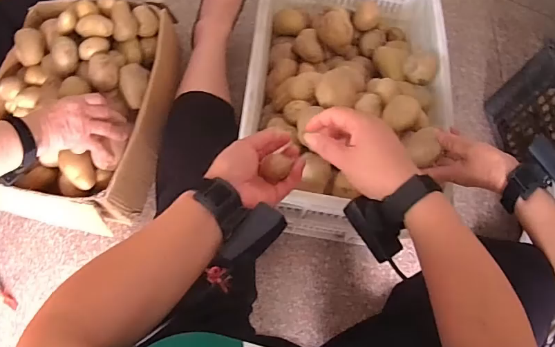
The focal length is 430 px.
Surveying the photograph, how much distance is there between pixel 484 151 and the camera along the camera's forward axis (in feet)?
1.57

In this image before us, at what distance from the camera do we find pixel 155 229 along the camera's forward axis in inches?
14.51

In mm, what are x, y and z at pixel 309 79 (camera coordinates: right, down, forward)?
(54, -147, 664)

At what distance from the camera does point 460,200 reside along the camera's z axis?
2.875 feet

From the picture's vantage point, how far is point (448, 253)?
353mm

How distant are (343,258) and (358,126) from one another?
0.45 meters

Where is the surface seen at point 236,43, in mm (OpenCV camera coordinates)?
(-81, -293, 928)

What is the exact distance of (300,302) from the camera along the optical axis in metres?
0.80

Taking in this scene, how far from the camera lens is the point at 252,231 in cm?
40.3

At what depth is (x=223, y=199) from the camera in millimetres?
418

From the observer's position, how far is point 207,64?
77.1 centimetres

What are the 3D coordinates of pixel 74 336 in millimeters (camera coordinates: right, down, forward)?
(-151, 122, 278)

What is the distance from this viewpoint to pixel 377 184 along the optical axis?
1.325ft
